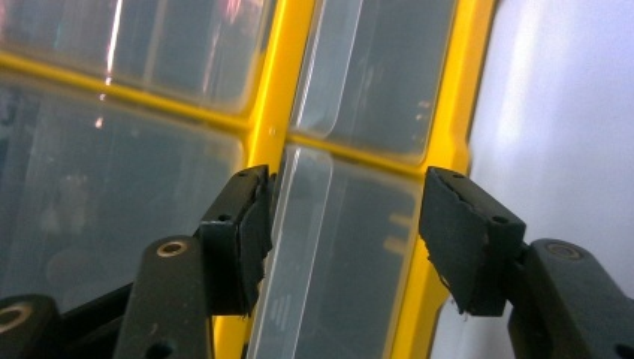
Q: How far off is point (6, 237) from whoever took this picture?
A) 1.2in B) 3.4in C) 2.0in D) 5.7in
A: B
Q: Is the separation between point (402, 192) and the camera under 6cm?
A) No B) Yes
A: A
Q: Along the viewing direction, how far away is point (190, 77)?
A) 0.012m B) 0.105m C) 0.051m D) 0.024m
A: B
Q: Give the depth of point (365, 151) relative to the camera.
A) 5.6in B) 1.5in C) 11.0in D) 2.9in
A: A
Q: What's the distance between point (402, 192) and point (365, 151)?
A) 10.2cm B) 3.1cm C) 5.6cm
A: B
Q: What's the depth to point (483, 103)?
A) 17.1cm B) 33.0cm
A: A
